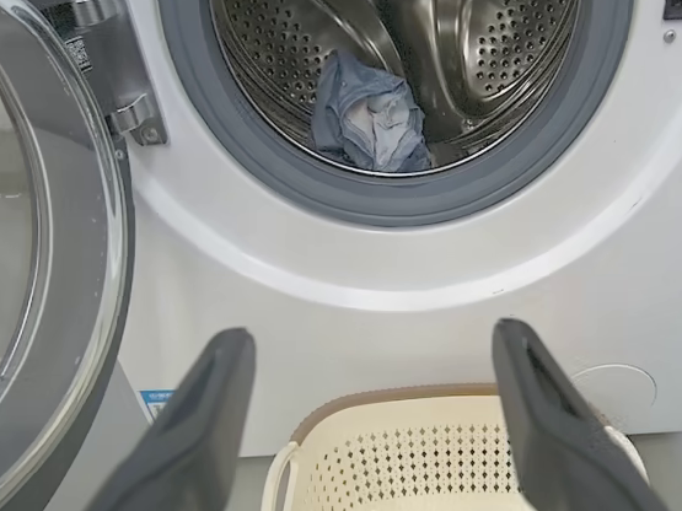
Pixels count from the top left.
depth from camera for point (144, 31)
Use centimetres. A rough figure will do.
About 40 cm.
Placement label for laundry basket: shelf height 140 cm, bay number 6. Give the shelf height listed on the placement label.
140 cm
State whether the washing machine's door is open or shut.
Open
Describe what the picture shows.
A gripper is in front of an open white front-loading washing machine with a crumpled blue-grey cloth in its drum and a cream basket below.
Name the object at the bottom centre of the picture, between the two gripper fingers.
It is a cream-coloured basket with small holes in it.
